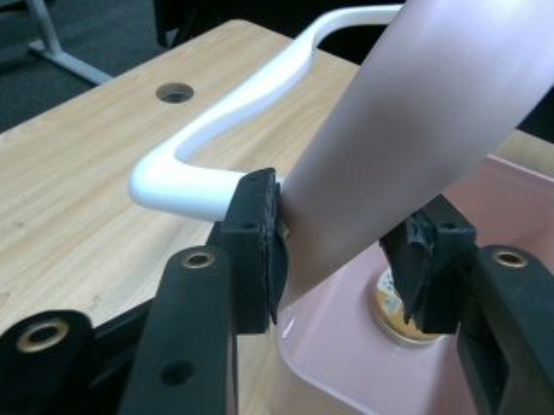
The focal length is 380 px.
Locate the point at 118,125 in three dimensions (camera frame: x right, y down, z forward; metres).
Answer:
(-0.190, -0.099, 0.466)

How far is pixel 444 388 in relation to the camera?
28.3 centimetres

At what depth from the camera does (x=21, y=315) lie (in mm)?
308

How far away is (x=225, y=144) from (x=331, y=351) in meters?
0.270

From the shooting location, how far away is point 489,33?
2.37 inches

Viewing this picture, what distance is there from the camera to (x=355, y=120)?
78 millimetres

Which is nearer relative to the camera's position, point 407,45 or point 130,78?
point 407,45

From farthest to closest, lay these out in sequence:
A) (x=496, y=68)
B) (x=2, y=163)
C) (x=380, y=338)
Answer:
(x=2, y=163)
(x=380, y=338)
(x=496, y=68)

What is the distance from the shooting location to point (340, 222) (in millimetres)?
92

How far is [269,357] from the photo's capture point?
0.981 feet

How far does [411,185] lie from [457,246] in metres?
0.017

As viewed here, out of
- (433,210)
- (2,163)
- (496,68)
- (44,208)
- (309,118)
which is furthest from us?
(309,118)

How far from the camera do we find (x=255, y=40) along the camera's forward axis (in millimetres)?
639

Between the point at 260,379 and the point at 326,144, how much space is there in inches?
9.82

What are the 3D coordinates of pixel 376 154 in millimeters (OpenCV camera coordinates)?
(21, -11, 77)

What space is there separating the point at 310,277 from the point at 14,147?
1.440 feet

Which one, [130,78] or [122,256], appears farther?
[130,78]

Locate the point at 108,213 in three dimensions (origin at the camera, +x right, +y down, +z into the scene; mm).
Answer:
(-164, 6, 378)

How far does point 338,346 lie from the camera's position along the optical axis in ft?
1.003

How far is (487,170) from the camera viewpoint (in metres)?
0.290

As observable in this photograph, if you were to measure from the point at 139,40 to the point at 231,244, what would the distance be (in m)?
2.080

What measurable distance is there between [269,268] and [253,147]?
0.385m
